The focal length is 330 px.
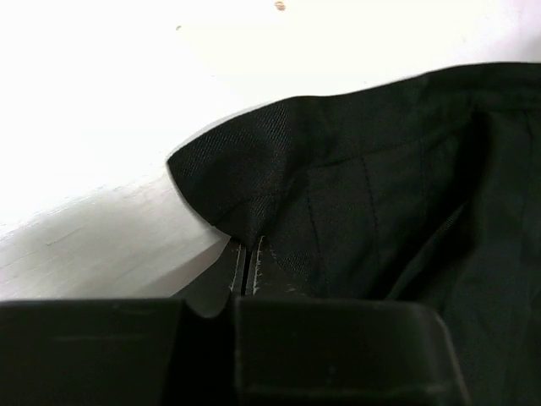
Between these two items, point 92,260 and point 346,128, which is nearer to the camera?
point 92,260

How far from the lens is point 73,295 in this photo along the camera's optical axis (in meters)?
0.124

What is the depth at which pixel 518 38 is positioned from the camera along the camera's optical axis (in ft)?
0.954

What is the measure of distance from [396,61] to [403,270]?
13.2 cm

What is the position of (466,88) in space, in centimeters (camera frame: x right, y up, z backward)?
(15.3, 8.9, -24.9)

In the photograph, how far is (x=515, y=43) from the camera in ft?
0.946

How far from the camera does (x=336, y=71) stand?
0.185 m

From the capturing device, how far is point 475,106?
0.837ft

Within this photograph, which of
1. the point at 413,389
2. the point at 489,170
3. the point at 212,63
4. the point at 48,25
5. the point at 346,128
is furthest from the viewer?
the point at 489,170

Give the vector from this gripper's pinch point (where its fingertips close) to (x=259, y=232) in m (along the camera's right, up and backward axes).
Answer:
(0.003, 0.005, -0.001)

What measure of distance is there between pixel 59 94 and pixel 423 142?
0.688 feet

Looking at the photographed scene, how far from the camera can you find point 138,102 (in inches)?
5.25

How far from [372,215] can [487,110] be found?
0.493ft

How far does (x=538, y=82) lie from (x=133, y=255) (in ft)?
1.115

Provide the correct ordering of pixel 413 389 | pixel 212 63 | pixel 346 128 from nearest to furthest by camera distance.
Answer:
pixel 413 389
pixel 212 63
pixel 346 128

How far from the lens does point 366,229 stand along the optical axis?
0.194 meters

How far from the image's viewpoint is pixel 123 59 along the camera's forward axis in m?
0.130

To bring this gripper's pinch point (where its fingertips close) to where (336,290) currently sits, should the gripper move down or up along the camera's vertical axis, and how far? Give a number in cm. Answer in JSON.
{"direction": "down", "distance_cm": 2.9}

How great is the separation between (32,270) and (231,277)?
7.7 centimetres

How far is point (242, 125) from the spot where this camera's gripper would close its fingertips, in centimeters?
5.4

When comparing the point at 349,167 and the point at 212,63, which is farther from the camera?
the point at 349,167

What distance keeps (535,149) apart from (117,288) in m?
0.317

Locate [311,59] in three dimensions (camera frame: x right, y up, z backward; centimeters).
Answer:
(2.5, 7.8, -17.6)

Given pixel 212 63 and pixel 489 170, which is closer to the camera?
pixel 212 63

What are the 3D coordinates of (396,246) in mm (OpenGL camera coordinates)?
(82, -25, -205)

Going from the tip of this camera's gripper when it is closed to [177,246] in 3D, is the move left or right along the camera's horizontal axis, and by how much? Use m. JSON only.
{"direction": "left", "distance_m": 0.032}

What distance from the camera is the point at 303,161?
6.80 inches
